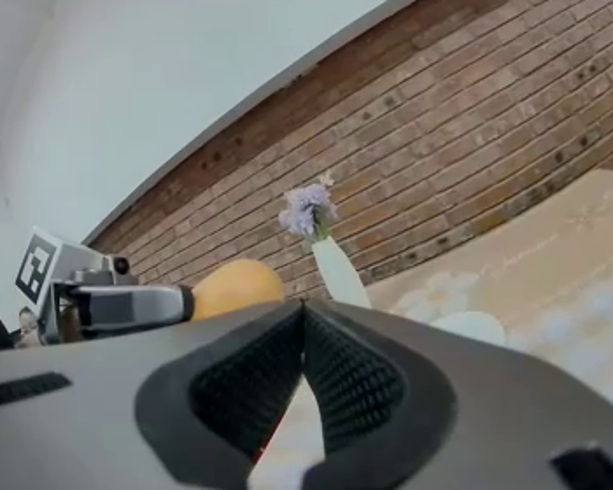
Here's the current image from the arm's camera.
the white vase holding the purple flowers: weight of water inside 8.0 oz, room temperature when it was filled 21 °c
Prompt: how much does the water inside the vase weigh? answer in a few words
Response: 8.0 oz

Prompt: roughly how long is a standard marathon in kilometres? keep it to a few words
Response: about 42.2 km

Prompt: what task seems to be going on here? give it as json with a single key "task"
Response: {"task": "using grippers to handle a rounded orange-yellow object on a table"}

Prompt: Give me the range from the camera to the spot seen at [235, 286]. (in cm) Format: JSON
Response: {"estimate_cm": 17.8}

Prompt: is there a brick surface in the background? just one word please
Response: yes

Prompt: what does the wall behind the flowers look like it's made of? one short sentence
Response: it looks like it's made of reddish-brown bricks.

